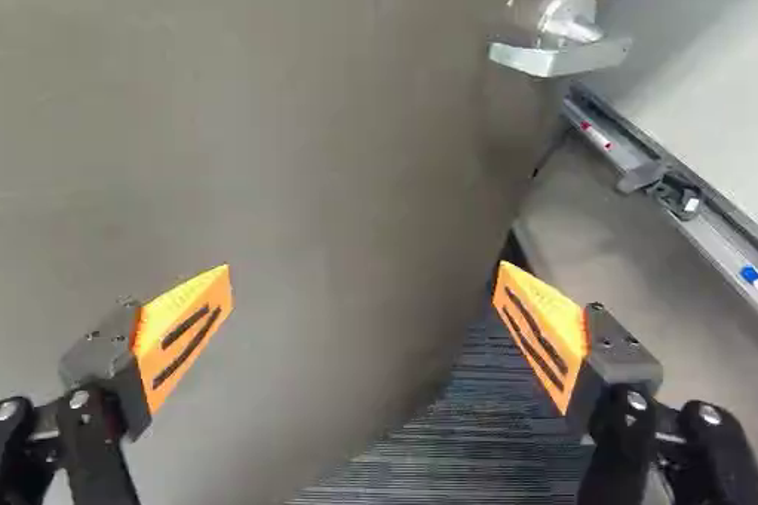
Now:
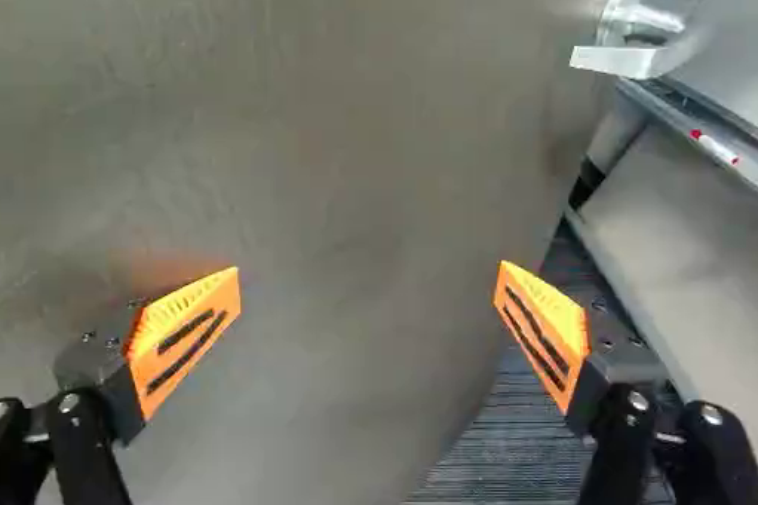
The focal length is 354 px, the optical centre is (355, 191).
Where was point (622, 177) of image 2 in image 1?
[548, 171]
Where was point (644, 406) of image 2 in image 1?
on the gripper
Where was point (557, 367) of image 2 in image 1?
on the gripper
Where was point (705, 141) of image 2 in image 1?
[592, 131]
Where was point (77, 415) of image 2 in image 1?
on the gripper
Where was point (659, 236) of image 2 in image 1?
[570, 220]
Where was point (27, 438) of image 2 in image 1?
on the gripper
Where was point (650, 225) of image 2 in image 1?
[564, 210]
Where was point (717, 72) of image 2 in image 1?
[608, 77]
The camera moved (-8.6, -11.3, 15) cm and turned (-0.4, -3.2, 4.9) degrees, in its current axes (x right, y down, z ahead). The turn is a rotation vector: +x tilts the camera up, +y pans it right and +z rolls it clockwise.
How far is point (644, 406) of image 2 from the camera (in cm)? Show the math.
In image 1: it moves with the camera, so can't triangulate
Depth ≈ 10.1 cm
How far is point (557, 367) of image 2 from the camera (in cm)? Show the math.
In image 1: it moves with the camera, so can't triangulate
Depth ≈ 12.9 cm
